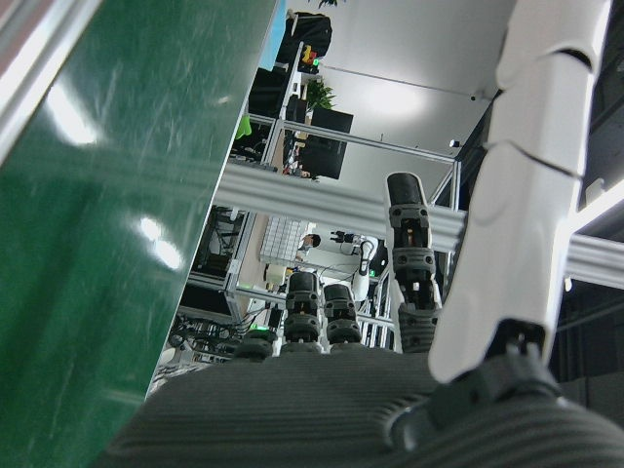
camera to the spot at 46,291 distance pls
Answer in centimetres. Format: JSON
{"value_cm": 19.2}
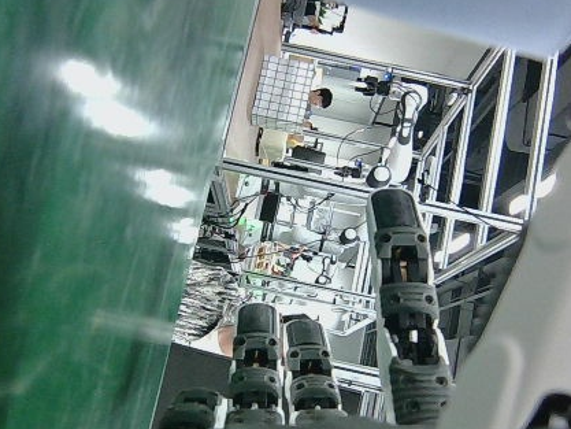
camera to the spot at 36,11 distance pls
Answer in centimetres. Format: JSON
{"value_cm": 7.1}
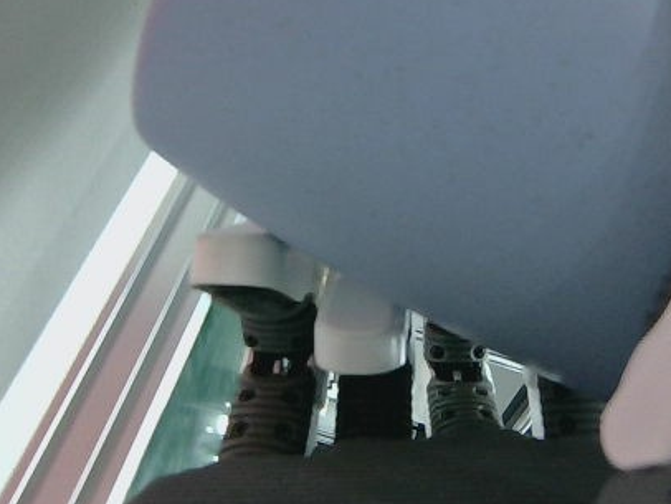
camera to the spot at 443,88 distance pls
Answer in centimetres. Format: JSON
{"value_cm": 9.7}
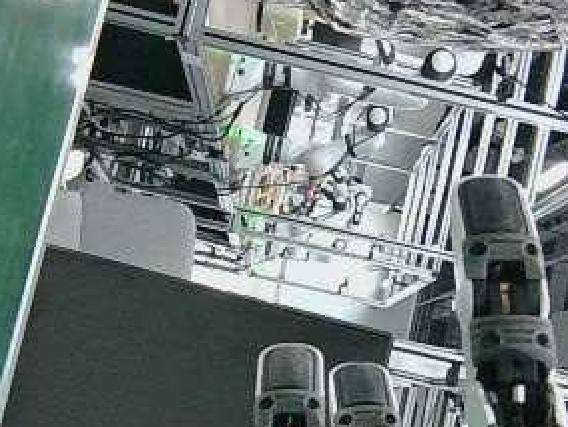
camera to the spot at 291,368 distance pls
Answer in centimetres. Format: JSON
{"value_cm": 23.7}
